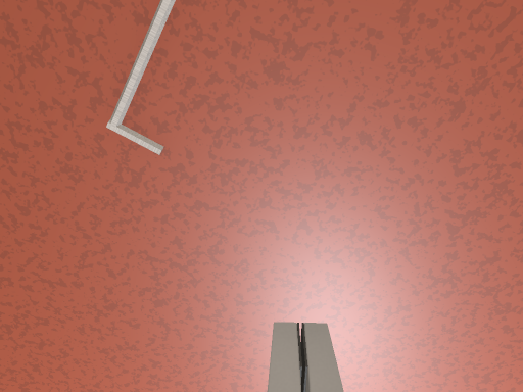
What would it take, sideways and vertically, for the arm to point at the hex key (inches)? 1.9 inches left and 3.2 inches up.
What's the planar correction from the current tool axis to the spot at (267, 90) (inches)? Jog 0.4 inches left and 3.0 inches up.
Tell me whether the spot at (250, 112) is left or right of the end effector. Left.
